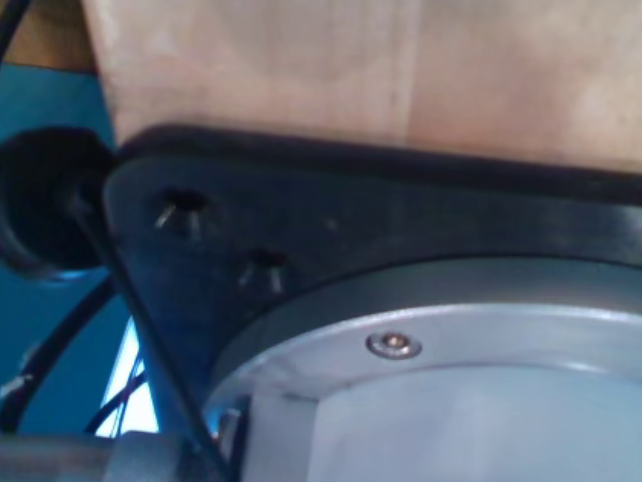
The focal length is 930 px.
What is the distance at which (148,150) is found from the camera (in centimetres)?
12.3

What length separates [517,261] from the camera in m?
0.125

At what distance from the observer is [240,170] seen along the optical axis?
0.121 m

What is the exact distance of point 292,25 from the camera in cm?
10.8

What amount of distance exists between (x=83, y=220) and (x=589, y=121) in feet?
0.234

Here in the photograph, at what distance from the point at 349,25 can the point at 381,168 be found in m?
0.020

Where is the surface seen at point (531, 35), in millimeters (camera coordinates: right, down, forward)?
(24, -23, 105)

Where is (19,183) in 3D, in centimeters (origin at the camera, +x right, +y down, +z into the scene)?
(-4.3, -0.8, 13.3)

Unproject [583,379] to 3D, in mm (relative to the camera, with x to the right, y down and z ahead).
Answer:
(36, 19, 130)

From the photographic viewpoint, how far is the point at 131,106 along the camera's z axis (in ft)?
0.405

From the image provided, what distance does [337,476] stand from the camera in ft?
0.444

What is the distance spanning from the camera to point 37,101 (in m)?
1.011

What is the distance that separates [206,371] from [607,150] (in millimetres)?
80

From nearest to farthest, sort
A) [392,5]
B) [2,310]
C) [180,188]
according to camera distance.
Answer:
[392,5], [180,188], [2,310]

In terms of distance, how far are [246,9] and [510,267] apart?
49 millimetres

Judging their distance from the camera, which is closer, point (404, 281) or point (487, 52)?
point (487, 52)

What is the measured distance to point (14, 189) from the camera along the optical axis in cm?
13.3

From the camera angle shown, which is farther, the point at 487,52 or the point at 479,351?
the point at 479,351

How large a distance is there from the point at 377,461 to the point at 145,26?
2.66 inches

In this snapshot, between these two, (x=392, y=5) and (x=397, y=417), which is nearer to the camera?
(x=392, y=5)

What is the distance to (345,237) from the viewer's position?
0.128 metres

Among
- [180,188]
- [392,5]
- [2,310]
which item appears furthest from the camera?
[2,310]
